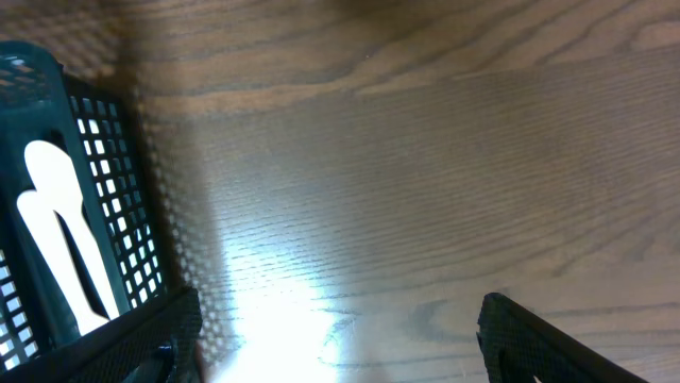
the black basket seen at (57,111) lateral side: left
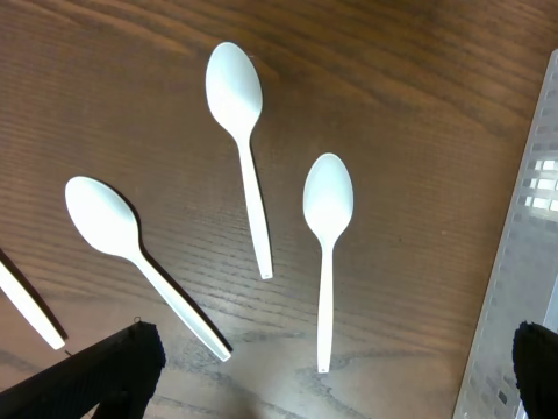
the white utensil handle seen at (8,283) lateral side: left
